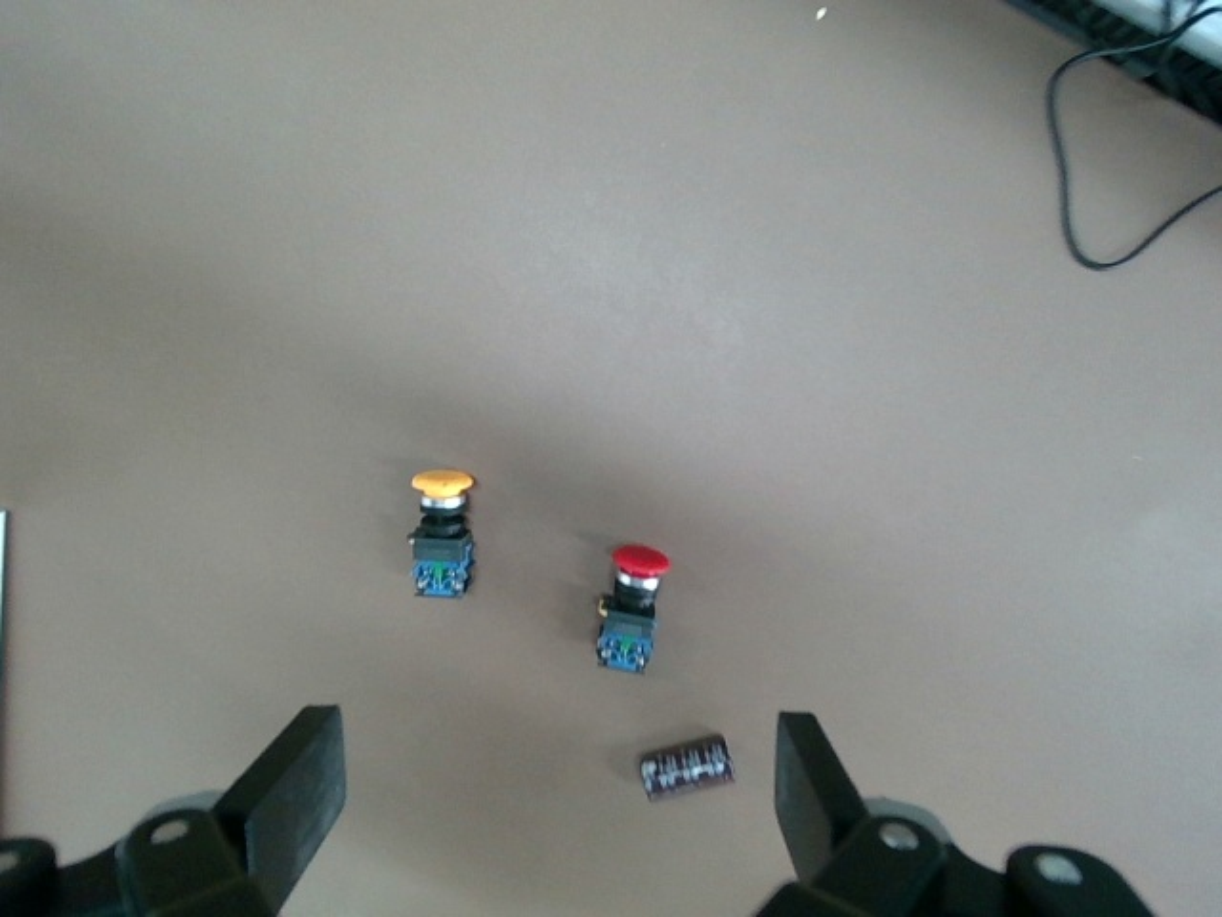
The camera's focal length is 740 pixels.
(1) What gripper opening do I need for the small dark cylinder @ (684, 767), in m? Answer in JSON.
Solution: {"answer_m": 0.031}
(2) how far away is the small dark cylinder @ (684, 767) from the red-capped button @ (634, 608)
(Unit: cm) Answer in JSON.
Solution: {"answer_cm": 12.0}
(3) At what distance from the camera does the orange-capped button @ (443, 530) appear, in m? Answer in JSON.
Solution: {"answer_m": 0.478}
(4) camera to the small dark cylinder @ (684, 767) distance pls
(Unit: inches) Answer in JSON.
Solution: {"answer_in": 19.9}
